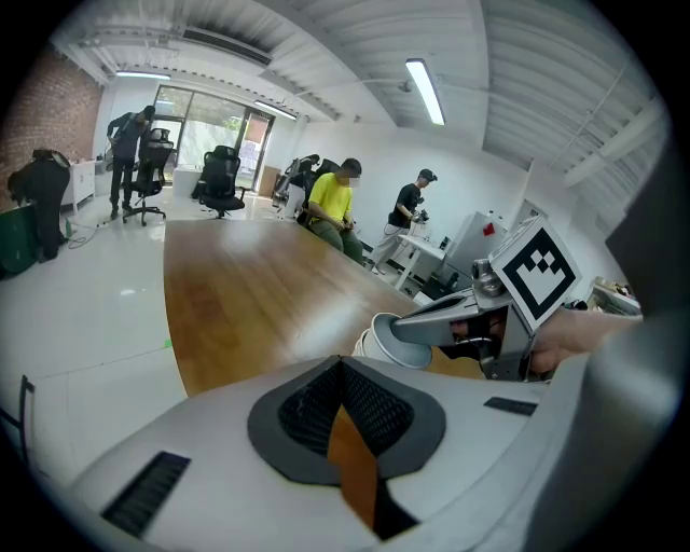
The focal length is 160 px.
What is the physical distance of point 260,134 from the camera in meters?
3.62

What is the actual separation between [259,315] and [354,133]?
179.42 inches

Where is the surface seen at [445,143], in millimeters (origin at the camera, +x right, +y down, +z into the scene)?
(1936, -2370, 2237)

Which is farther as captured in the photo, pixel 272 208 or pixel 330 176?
pixel 272 208

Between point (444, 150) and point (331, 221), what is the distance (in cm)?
276.1

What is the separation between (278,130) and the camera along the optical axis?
3801 millimetres

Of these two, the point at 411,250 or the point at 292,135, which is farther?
the point at 292,135

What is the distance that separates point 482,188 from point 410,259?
1.84 m

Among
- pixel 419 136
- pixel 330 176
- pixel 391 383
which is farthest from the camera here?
pixel 419 136

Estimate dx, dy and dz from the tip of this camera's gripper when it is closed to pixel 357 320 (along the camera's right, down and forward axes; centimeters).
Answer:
(2.9, 5.9, 25.3)

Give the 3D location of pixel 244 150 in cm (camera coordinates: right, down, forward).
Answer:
(-275.3, -346.3, 359.0)

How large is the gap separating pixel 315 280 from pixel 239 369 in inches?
11.37

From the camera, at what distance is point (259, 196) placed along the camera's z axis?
4.48 m

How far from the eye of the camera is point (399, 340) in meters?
0.17

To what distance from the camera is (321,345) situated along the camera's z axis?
0.887 feet

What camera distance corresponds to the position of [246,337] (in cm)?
22.5

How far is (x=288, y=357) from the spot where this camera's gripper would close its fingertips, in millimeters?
166

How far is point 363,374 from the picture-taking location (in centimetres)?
7.6

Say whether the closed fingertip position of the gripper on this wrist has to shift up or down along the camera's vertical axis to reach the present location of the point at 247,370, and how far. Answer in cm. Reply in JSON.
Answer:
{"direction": "down", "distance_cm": 8.1}

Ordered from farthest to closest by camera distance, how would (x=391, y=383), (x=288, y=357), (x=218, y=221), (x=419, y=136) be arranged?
1. (x=419, y=136)
2. (x=218, y=221)
3. (x=288, y=357)
4. (x=391, y=383)

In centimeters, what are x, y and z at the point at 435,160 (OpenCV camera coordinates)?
(173.5, -206.7, 241.4)

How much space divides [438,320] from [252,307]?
29.5cm

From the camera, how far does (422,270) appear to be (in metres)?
2.86

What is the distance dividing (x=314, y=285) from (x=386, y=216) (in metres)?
3.11

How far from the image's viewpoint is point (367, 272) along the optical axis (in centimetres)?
62.2

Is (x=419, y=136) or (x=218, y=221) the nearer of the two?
(x=218, y=221)

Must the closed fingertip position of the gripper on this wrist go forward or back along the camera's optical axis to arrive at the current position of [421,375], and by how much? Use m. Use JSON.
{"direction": "back", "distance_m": 0.035}
